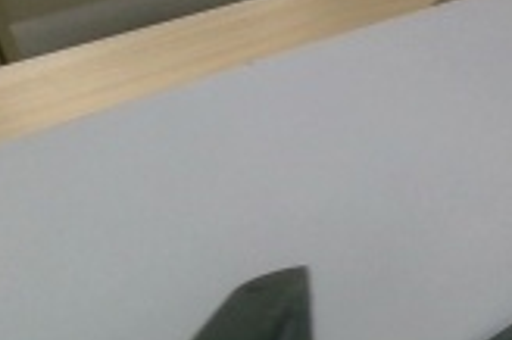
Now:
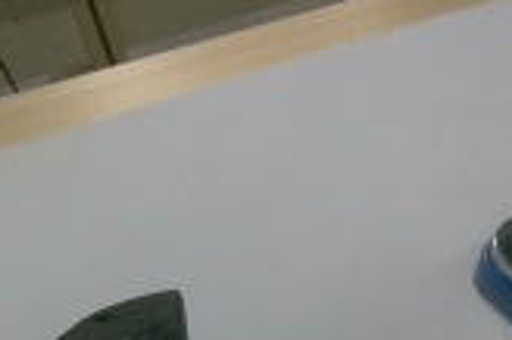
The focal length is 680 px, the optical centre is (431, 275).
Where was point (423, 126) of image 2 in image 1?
[341, 187]
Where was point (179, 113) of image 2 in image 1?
[13, 166]
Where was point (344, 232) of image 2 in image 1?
out of view
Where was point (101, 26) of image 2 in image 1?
out of view
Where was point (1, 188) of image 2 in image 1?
out of view
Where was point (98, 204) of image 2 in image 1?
out of view
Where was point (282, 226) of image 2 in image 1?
out of view
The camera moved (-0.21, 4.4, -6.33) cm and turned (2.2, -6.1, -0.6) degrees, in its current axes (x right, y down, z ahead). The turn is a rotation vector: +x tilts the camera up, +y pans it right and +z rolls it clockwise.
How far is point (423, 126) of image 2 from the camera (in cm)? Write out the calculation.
Same point in image 1: (341, 187)
Lens distortion: small
Corrected for the turn = (341, 187) rotated by (-2.2, 6.1, 0.6) degrees = (415, 214)
Shift in y = 214 - 126 = 88 px
Pixels from centre = 214 - 275 = -61 px
Depth = (focal length * move down - pixels from centre * move ahead) / shift = (680 * 4.4 - (-61) * (-6.33)) / 88 = (2992 - 386.13) / 88 = 2605.87 / 88 = 29.6 cm
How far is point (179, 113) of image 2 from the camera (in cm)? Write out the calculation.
Same point in image 1: (13, 166)
Lens distortion: small
Corrected for the turn = (13, 166) rotated by (-2.2, 6.1, 0.6) degrees = (110, 194)
Shift in y = 194 - 113 = 81 px
Pixels from centre = 194 - 275 = -81 px
Depth = (focal length * move down - pixels from centre * move ahead) / shift = (680 * 4.4 - (-81) * (-6.33)) / 81 = (2992 - 512.73) / 81 = 2479.27 / 81 = 30.6 cm
